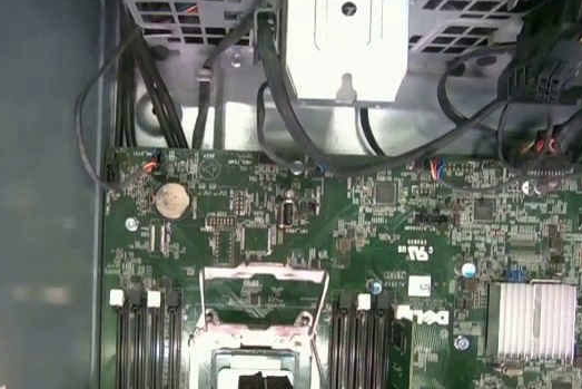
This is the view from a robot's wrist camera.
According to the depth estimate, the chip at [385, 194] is twenty-six centimetres from the camera.
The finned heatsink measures five centimetres across.
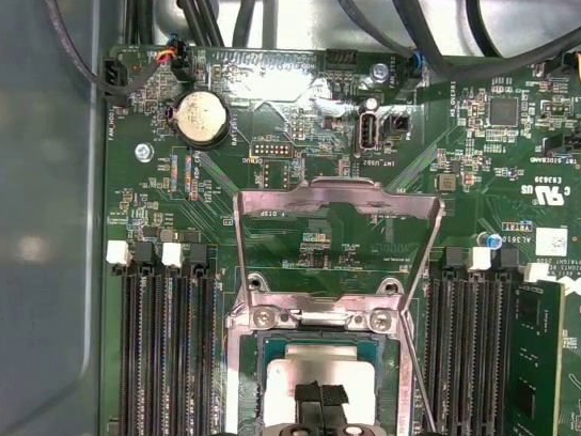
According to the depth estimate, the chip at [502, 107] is seventeen centimetres from the camera.
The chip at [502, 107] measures one centimetre across.
